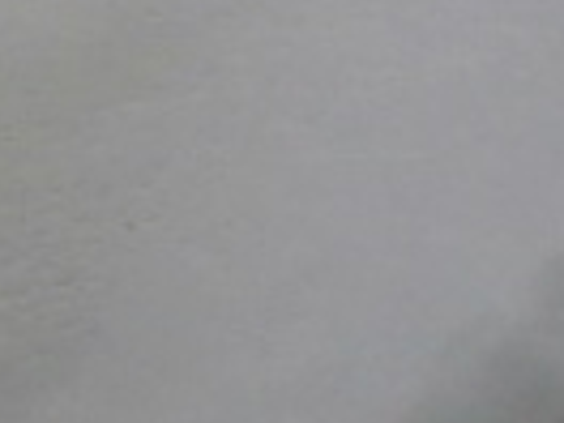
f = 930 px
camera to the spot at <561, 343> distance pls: ~109 mm.
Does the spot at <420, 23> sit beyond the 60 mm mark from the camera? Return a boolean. True
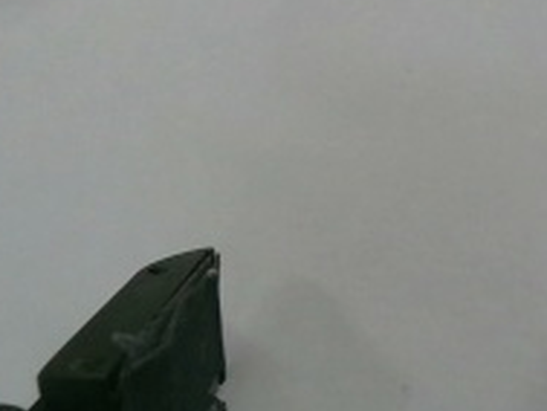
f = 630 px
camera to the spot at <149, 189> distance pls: ~134 mm.
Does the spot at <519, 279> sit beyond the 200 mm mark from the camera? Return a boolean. False
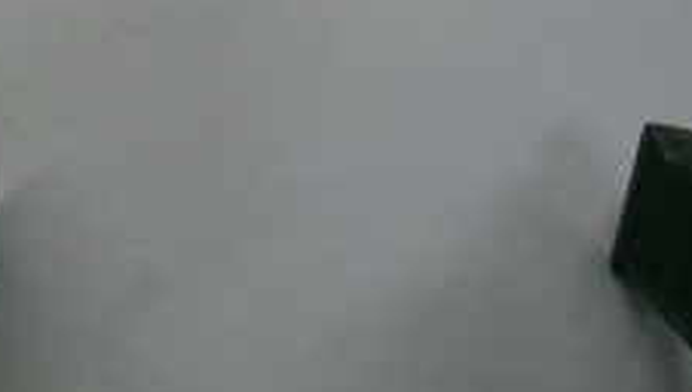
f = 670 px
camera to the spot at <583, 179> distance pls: ~111 mm.
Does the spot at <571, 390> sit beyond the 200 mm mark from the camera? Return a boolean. False
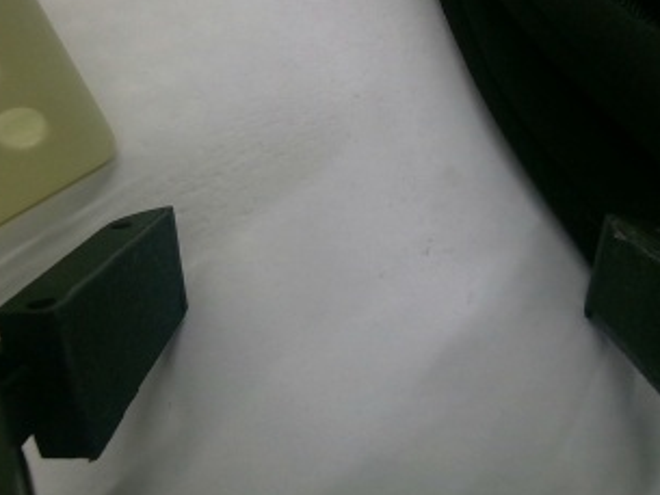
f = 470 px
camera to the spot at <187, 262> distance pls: ~105 mm.
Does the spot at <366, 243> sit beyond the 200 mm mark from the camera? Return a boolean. False
